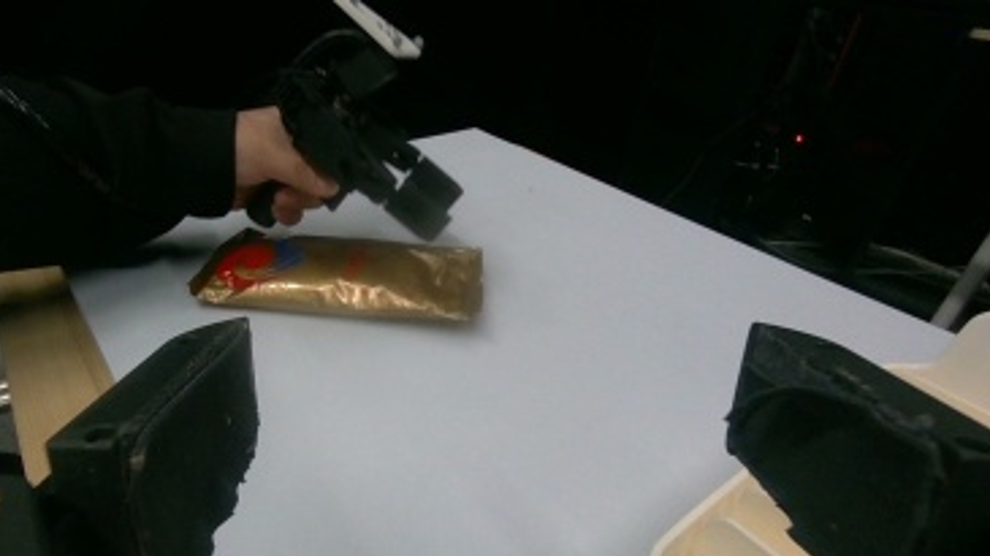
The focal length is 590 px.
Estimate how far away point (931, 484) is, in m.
0.062
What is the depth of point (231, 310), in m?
0.403
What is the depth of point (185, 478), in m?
0.072
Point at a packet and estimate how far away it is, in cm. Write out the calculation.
Location: (348, 278)
Edges: (203, 264), (481, 288)
Apparent span = sqrt((481 - 203)**2 + (288 - 264)**2) = 279 px
Actual span ~ 19.7 cm
Depth = focal length * actual span / apparent span = 590 * 19.7 / 279 = 41.7 cm
